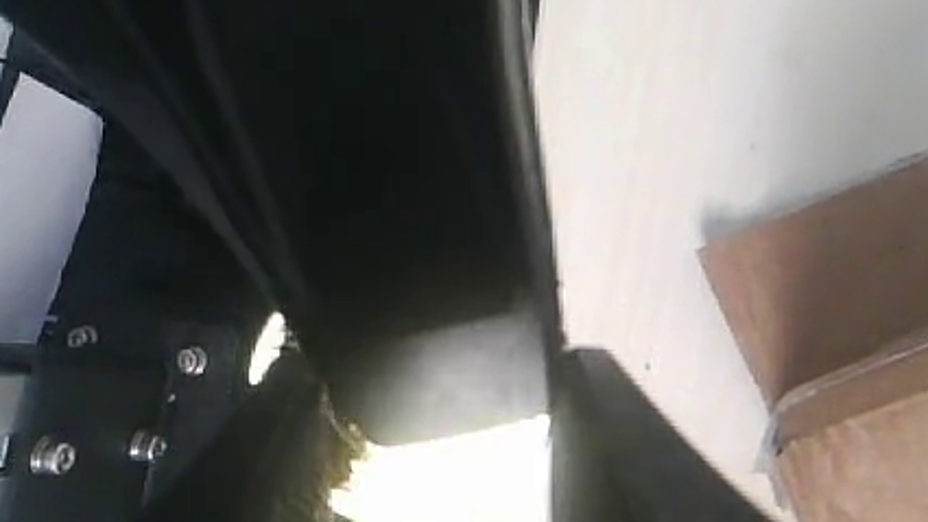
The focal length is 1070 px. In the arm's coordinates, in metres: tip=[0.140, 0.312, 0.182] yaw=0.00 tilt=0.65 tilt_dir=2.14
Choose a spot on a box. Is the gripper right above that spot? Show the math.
Box: at (926, 453)
Going straight down, the gripper lands at: (445, 438)
Offset right in the picture ≈ 0.053 m
Offset up in the picture ≈ -0.007 m
Picture right, in the arm's axes = (cos(yaw), sin(yaw)) = (cos(0.00), sin(0.00)) = (1.000, 0.000)
Picture up, in the arm's axes = (-sin(yaw), cos(yaw)) = (0.000, 1.000)
Move = offset right × picture right + offset up × picture up = 0.053 × (1.000, 0.000) + (-0.007) × (0.000, 1.000) = (0.053, -0.007) m
Target = tip + move = (0.140, 0.312) + (0.053, -0.007) = (0.193, 0.305) m
Distance to move = √(0.053² + (-0.007)²) = 0.053 m
Lined up (within 0.02 m)? 0.053 ≥ 0.02, so no
